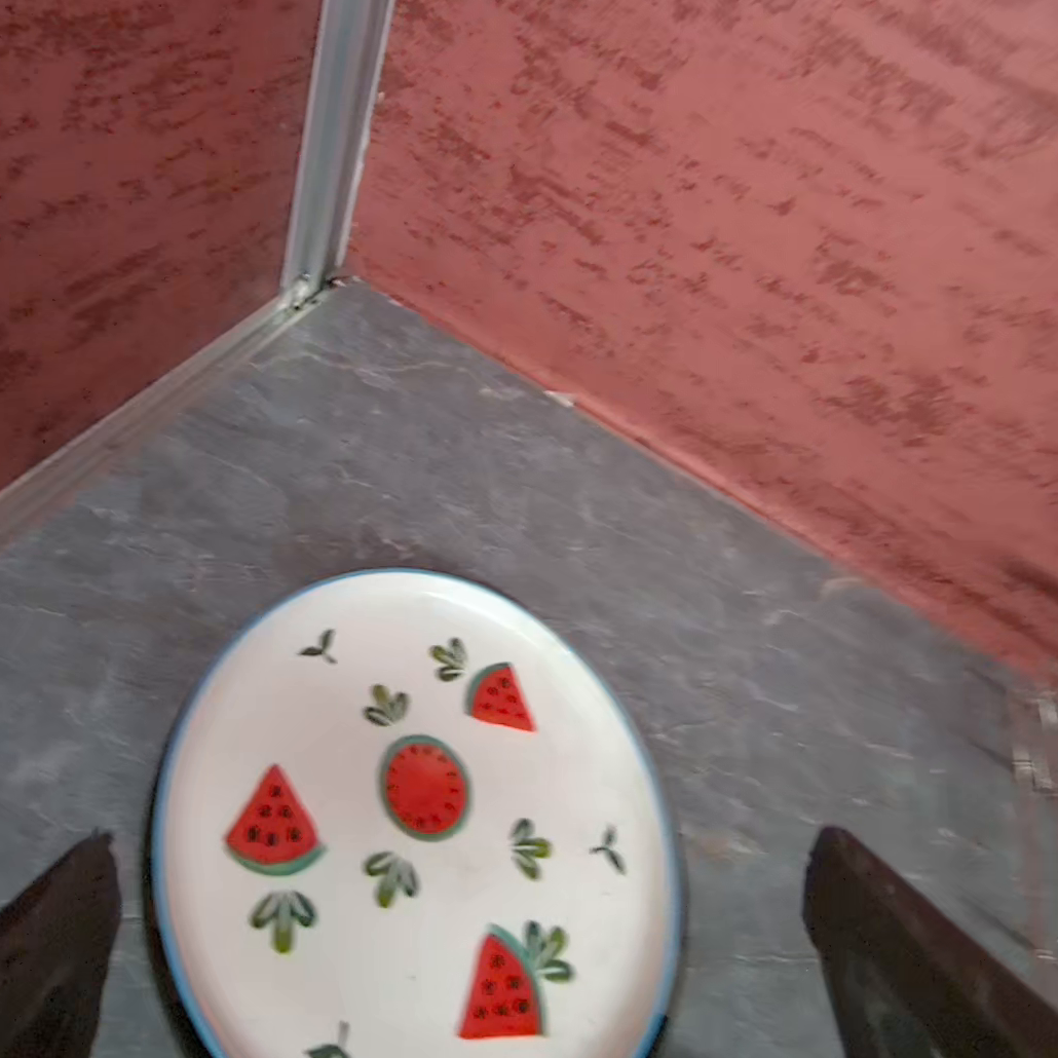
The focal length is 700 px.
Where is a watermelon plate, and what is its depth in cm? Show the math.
Pixel: (421, 826)
Edges: (152, 834), (674, 834)
Size in pixels = 674 - 152 = 522 px
Actual size: about 20.9 cm
Depth = focal length * actual size / size in pixels = 700 * 20.9 / 522 = 28.0 cm
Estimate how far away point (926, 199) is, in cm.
39.9
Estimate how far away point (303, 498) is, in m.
0.40
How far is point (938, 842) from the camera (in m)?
0.39
